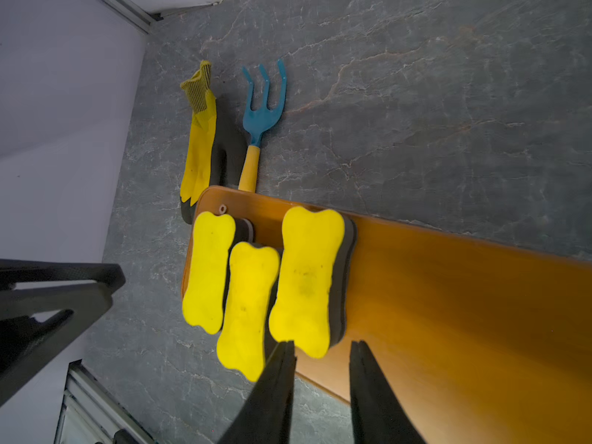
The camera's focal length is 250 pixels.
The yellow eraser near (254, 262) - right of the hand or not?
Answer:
no
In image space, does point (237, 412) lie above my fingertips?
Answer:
No.
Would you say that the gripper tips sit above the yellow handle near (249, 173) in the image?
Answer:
No.
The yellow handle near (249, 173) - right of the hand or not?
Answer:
no
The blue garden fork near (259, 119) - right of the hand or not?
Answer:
no
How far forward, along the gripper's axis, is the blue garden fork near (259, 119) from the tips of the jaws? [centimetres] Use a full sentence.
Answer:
Along where the gripper points, the separation between its tips and the blue garden fork near (259, 119) is 32.3 cm.
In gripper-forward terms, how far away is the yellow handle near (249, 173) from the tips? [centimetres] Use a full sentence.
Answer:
The remaining forward travel before the fingers are even with the yellow handle near (249, 173) is 27.7 cm.
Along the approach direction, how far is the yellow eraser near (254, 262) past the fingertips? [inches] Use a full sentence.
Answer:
The approach depth from the fingertips to the yellow eraser near (254, 262) is about 2.2 in.
